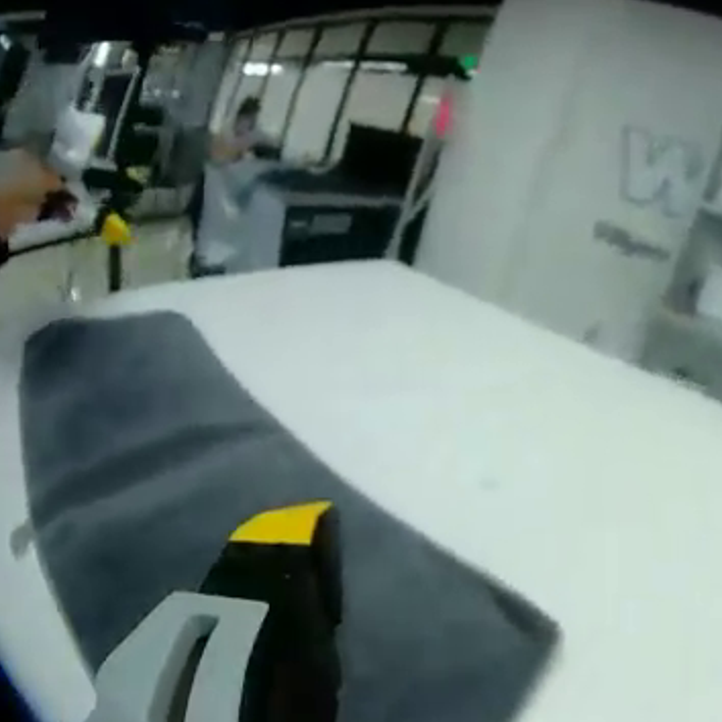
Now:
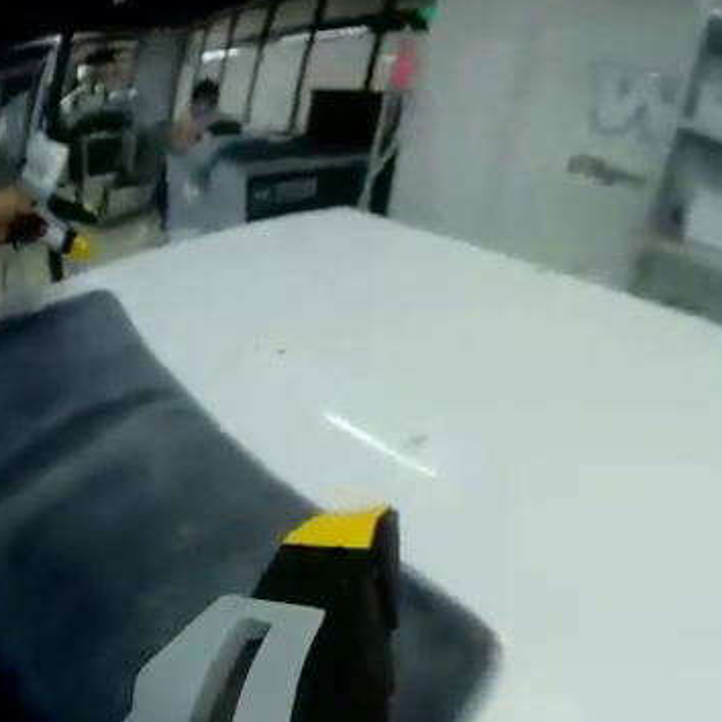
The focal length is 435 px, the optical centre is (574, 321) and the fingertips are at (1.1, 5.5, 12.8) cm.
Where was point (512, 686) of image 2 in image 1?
[569, 665]
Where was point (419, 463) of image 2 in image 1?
[486, 501]
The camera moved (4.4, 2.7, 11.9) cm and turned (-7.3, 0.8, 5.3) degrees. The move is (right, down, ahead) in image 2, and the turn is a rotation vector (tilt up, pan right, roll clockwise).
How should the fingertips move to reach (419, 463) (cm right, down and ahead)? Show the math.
In image 1: (486, 501)
Lens distortion: too large to triangulate
Depth by eye ≈ 32.2 cm
Right of the camera ≈ -12.5 cm
Down from the camera ≈ 11.5 cm
Offset = (right, down, depth) − fingertips = (-12.5, 11.5, 32.2) − (1.1, 5.5, 12.8) = (-13.6, 6.0, 19.4) cm
Between the fingers? no
